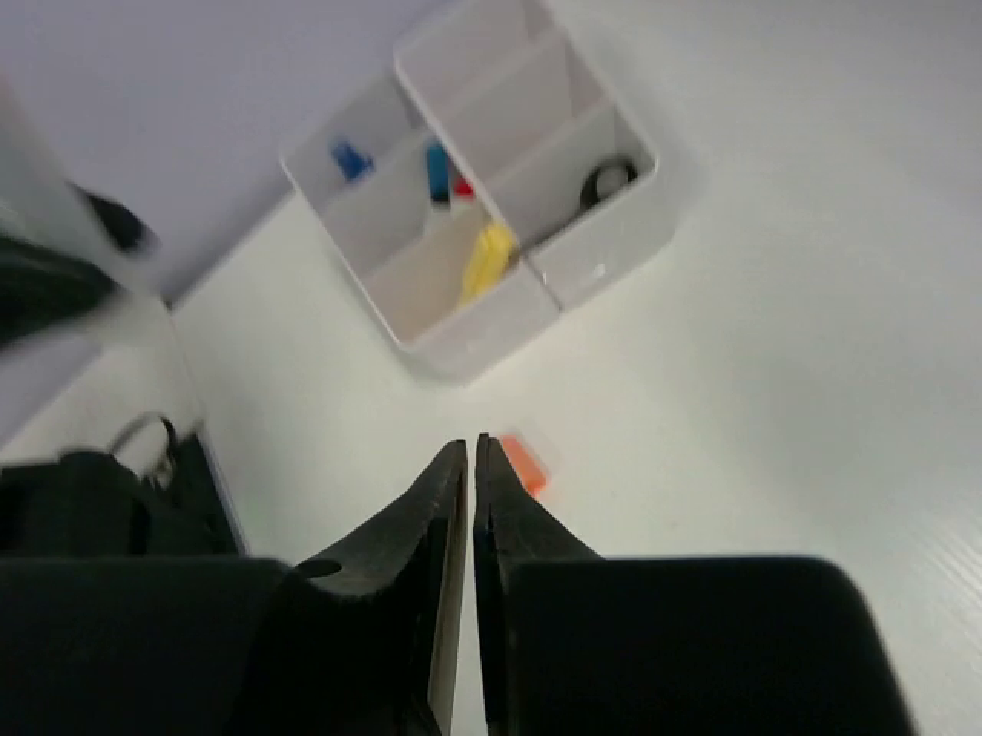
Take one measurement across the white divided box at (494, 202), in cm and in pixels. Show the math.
Physical span ~ 19.0 cm
Edges: (394, 56), (567, 307)
Span in the image = sqrt((567 - 394)**2 + (307 - 56)**2) = 305 px
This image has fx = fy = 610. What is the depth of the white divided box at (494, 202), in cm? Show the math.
Depth = focal length * physical span / span in the image = 610 * 19.0 / 305 = 38.0 cm
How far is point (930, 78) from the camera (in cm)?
37.0
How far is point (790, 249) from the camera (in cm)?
36.7
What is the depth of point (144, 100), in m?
0.498
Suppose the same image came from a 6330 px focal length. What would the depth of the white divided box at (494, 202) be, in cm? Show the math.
Depth = focal length * physical span / span in the image = 6330 * 19.0 / 305 = 394.3 cm
